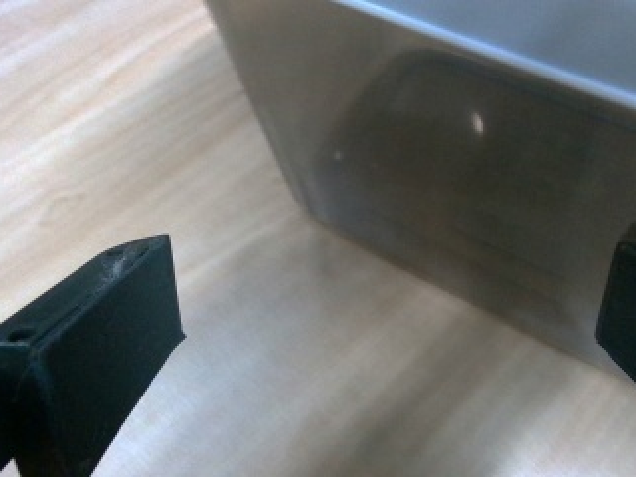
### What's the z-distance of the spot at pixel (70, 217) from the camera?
Around 7.8 inches

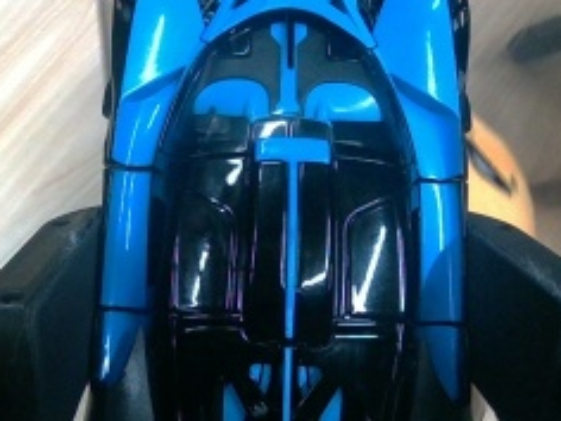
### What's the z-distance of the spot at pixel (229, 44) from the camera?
Around 3.5 inches

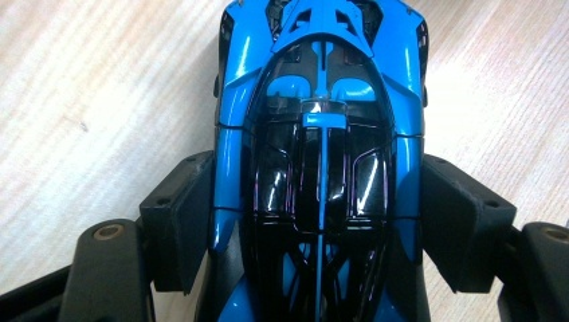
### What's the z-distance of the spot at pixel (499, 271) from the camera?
Around 2.6 inches

